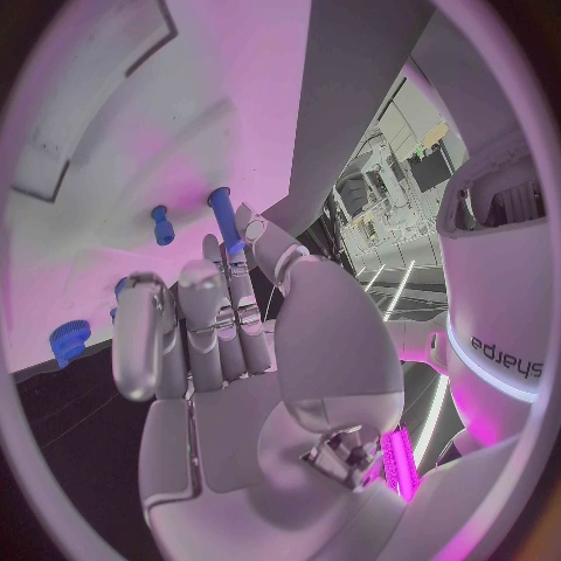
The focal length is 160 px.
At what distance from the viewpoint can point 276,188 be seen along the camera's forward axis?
0.195 metres

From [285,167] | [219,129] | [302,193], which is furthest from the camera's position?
[302,193]

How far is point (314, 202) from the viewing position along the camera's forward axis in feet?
1.242

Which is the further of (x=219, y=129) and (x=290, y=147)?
(x=290, y=147)

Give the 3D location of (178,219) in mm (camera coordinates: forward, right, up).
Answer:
(116, -82, 41)

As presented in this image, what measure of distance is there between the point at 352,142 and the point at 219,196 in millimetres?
209

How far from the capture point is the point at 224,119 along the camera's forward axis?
7.3 centimetres

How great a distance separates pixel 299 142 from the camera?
13.5 centimetres

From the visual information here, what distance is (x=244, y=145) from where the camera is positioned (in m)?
0.100

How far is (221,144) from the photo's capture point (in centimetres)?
8.7

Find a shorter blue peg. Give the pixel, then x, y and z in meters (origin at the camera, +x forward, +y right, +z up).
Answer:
[161, 223], at (0.087, -0.075, 0.030)

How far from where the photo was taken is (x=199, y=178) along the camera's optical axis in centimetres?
9.8

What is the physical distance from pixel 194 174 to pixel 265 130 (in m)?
0.059

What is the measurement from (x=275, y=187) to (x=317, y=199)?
0.693 ft

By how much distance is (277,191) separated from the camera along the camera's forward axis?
20.3cm

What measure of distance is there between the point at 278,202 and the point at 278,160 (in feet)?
0.323

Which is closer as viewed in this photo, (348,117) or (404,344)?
(348,117)

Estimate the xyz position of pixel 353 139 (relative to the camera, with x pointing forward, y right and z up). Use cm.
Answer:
(18.3, 11.7, 16.7)
